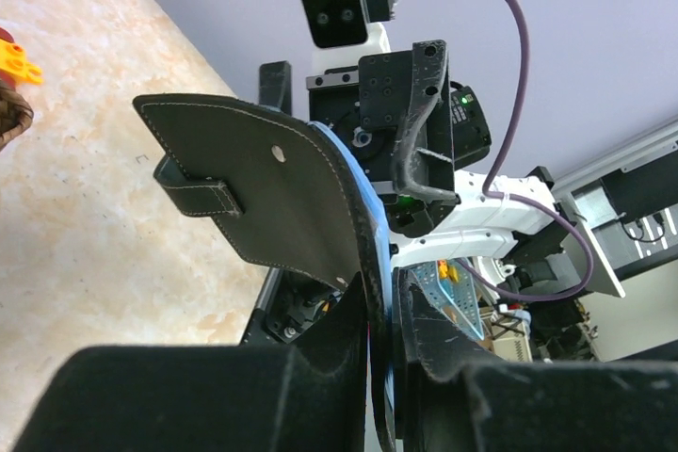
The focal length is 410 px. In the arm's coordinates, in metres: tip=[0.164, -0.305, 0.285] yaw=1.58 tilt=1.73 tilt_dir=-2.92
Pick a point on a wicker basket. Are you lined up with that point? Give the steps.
Wicker basket: at (6, 112)
Where the gripper would land if lowered vertically: below the image
Gap right in the image ~ -0.159 m
Gap up in the image ~ 0.152 m
Image right, in the arm's axes = (cos(yaw), sin(yaw)) = (cos(1.58), sin(1.58)) = (-0.009, 1.000)
Image up, in the arm's axes = (-sin(yaw), cos(yaw)) = (-1.000, -0.009)
Move = gap right * image right + gap up * image up = -0.159 * (-0.009, 1.000) + 0.152 * (-1.000, -0.009) = (-0.151, -0.160) m
Goal = tip + move = (0.164, -0.305) + (-0.151, -0.160) = (0.013, -0.465) m
Length of the move = sqrt((-0.151)**2 + (-0.160)**2) = 0.220 m
Lined up (within 0.02 m)? 0.220 >= 0.02, so no
